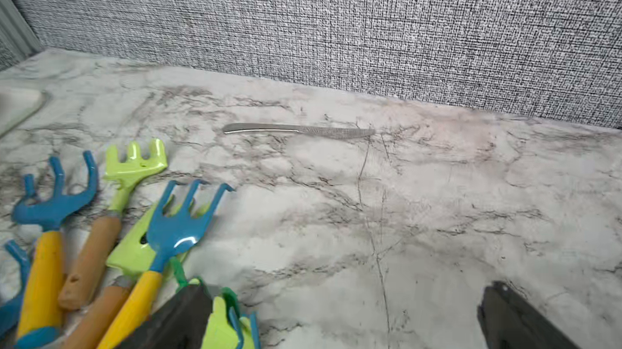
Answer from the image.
Input: Depth estimate for the thin metal strip, please. Report lengths in cm. Leave out the unit.
Output: 44
Input: What direction, left or right, puts the gripper in line with the thin metal strip?
Output: left
